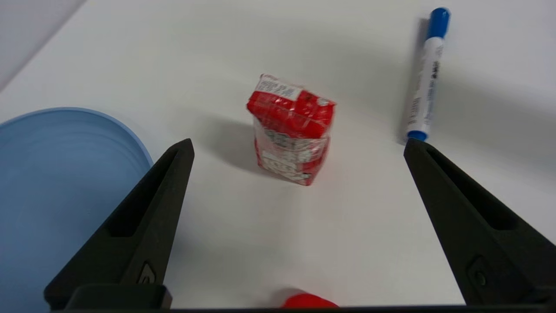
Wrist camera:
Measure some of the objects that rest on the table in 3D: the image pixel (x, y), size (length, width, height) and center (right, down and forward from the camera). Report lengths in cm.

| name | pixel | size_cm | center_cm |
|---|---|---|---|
| red and white package | [292, 124] | [4.8, 3.4, 8.7] | [1.0, -0.8, 19.4] |

